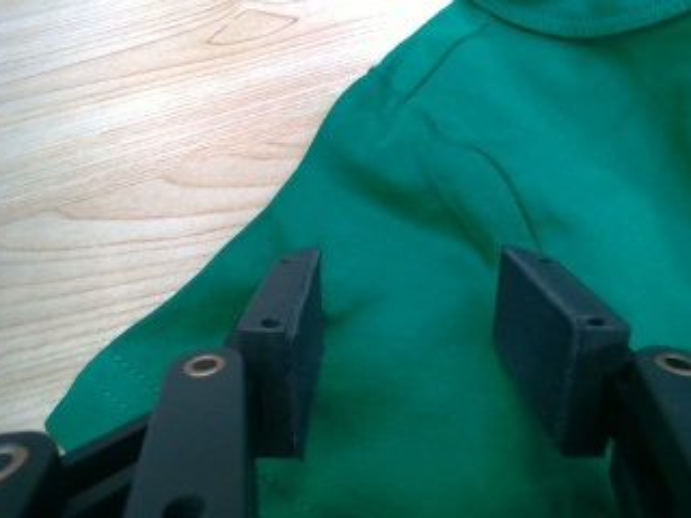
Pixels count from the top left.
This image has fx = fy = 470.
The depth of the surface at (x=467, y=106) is 13.3 cm.
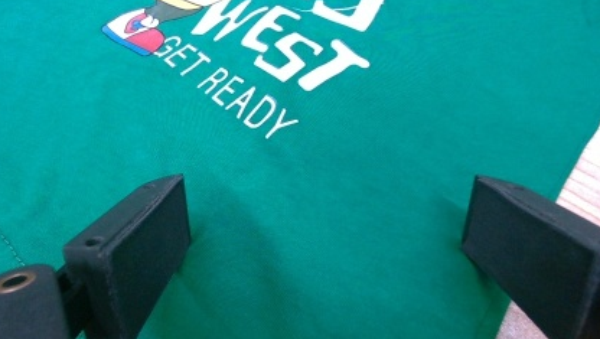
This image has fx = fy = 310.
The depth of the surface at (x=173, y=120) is 12.0 cm.
